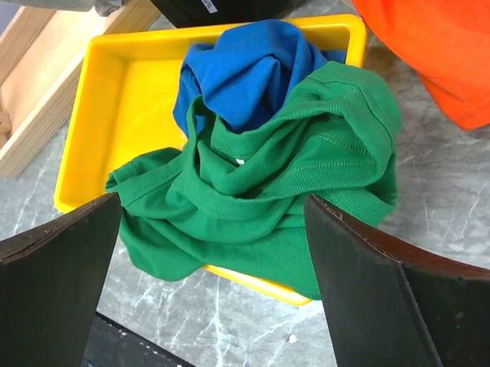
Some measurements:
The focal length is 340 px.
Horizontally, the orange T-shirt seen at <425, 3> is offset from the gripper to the right.
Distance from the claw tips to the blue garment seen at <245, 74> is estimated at 7.2 inches.
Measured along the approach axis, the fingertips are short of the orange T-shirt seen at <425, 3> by 6.9 inches.
